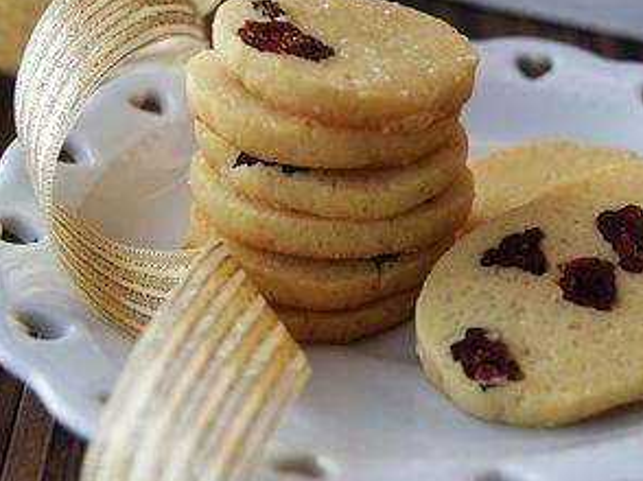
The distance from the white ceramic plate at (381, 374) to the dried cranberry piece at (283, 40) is 65 mm.
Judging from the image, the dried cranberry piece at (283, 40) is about 19 mm long.
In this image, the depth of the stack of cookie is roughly 416 mm.
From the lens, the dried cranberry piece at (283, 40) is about 425 mm away.
